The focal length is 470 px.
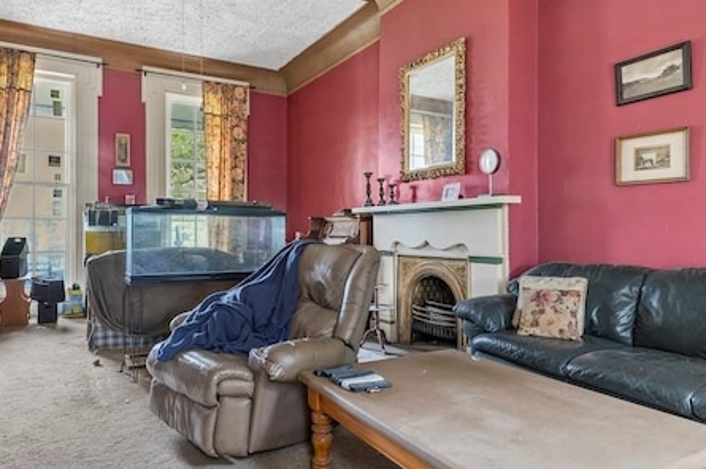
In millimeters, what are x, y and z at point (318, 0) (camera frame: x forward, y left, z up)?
(4704, 368, 2372)

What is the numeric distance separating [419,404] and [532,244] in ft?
7.61

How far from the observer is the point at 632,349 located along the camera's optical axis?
2519 millimetres

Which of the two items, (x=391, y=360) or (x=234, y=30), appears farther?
(x=234, y=30)

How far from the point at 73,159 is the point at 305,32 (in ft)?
10.4

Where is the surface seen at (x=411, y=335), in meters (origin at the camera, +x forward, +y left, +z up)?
(4.29, -0.51, -0.90)

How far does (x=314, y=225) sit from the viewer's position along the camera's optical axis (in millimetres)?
5196

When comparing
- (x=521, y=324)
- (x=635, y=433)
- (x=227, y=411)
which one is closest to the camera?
(x=635, y=433)

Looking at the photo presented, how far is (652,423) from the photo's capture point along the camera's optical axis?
1.47 meters

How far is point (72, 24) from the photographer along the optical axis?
16.1 feet

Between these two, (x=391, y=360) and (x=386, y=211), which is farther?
(x=386, y=211)

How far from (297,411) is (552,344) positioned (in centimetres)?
138

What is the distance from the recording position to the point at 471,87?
373 cm

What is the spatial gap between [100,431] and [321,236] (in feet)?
10.3

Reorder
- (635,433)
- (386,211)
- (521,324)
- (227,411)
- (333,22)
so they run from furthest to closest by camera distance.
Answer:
(333,22) > (386,211) > (521,324) > (227,411) > (635,433)

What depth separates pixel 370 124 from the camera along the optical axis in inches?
206

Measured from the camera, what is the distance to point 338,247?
8.00 feet

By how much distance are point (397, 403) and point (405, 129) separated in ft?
10.3

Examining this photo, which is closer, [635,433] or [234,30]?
[635,433]

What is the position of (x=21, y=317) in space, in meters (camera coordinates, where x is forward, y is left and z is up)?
(4.55, 3.43, -0.86)

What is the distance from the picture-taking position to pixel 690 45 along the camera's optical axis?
2.82 meters

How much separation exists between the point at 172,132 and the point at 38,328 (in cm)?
290

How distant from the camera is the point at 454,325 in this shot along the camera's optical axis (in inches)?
155
